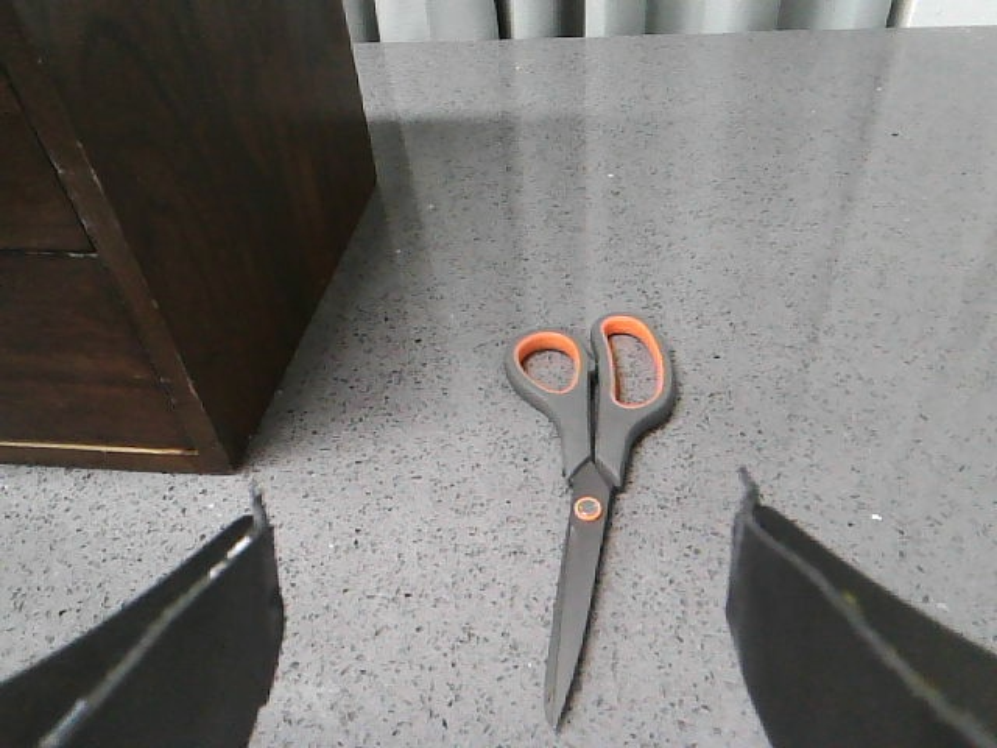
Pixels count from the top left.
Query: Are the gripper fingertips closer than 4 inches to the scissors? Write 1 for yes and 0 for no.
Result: 0
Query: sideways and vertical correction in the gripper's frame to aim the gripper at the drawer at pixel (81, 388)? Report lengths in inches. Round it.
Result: left: 6 and down: 2
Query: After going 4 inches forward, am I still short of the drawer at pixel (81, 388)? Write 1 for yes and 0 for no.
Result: 1
